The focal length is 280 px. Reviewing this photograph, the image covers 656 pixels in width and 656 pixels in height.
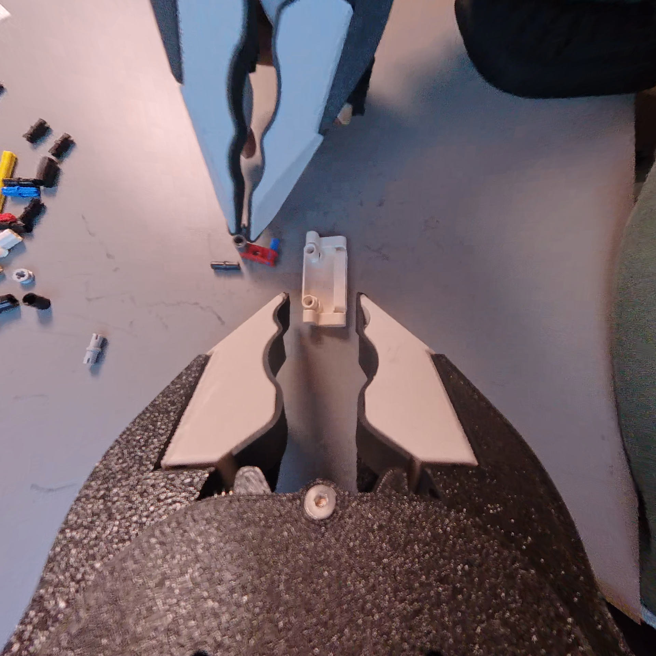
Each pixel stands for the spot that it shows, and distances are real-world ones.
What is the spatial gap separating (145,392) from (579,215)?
311mm

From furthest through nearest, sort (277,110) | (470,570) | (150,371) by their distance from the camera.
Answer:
(150,371)
(277,110)
(470,570)

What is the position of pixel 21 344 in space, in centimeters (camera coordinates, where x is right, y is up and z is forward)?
(-16.2, -0.9, 14.5)

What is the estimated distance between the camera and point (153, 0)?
102 mm

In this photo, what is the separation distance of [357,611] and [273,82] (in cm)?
27.2

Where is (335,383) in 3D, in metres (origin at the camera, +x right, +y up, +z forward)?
(0.004, -0.032, 0.159)

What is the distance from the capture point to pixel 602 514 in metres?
0.159

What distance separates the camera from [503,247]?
0.190 meters

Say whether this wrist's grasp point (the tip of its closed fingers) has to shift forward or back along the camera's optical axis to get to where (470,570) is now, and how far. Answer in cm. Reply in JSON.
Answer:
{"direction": "back", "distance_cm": 10.9}

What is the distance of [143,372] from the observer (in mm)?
149

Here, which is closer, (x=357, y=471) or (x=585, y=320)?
(x=357, y=471)

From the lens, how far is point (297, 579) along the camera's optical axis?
43 millimetres

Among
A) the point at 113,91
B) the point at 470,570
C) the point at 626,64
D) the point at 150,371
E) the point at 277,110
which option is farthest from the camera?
the point at 626,64

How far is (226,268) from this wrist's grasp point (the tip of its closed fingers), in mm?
65

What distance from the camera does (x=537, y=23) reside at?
0.681 ft

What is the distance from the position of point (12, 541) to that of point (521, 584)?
8.01 inches

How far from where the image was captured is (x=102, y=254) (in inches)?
6.29

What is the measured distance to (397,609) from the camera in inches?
1.58

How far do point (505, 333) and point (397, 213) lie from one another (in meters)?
0.106

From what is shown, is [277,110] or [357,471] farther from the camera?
[357,471]

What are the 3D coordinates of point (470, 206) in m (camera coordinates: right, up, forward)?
(0.101, 0.085, 0.194)

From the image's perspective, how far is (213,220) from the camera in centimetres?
17.2

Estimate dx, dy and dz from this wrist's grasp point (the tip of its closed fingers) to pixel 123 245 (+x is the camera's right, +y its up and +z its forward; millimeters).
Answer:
(-121, 34, 10)

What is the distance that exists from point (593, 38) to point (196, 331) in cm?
36.1

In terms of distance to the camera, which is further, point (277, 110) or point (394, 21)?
point (394, 21)

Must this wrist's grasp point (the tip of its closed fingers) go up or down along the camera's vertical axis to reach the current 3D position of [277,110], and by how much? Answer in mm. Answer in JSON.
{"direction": "up", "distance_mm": 79}
